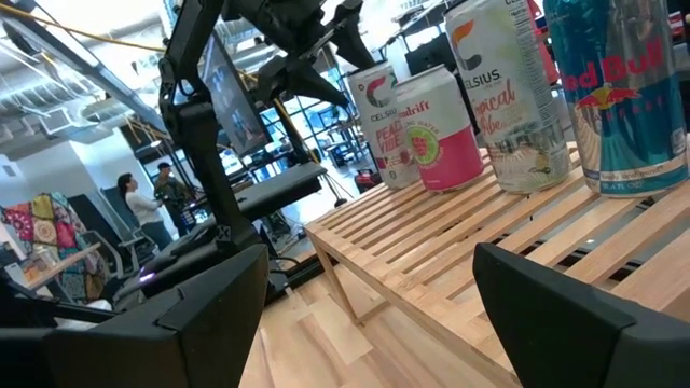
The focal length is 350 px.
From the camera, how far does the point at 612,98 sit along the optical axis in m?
0.194

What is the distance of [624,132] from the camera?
0.198m

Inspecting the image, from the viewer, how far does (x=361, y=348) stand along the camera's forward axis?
45.9 centimetres

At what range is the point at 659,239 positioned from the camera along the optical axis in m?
0.183

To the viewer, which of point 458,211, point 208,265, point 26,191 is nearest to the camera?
point 458,211

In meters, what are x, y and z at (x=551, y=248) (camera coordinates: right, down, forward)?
(0.122, 0.030, 0.201)

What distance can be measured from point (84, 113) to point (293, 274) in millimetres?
5215

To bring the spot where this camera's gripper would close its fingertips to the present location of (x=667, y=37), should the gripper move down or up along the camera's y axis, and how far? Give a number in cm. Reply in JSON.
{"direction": "up", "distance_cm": 10.2}

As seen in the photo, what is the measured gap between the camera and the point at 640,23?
178 millimetres

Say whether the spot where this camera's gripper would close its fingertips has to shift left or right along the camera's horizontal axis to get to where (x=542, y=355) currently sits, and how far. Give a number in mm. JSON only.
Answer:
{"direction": "right", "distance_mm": 34}

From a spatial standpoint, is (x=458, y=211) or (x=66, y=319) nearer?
(x=458, y=211)

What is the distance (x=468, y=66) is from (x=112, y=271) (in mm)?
5268

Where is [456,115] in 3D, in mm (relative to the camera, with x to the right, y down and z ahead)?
(112, -79, 339)

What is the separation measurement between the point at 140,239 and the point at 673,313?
5182 mm

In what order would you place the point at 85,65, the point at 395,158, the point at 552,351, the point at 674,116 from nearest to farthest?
the point at 552,351
the point at 674,116
the point at 395,158
the point at 85,65

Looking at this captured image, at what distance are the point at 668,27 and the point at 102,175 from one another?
5.855m

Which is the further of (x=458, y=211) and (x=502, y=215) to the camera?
(x=458, y=211)

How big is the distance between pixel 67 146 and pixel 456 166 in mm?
5777

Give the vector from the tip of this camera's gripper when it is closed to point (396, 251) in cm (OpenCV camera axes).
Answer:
(3.4, 2.7, 17.8)

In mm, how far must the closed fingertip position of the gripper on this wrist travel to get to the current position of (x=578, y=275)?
127

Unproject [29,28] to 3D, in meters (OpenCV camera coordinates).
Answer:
(-2.192, -1.180, 2.423)

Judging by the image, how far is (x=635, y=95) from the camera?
188 millimetres

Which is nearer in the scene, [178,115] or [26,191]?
[178,115]

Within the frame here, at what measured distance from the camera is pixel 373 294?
574 millimetres

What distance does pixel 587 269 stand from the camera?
0.173m

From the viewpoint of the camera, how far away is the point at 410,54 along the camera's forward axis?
4915 mm

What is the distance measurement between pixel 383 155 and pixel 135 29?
14.351 feet
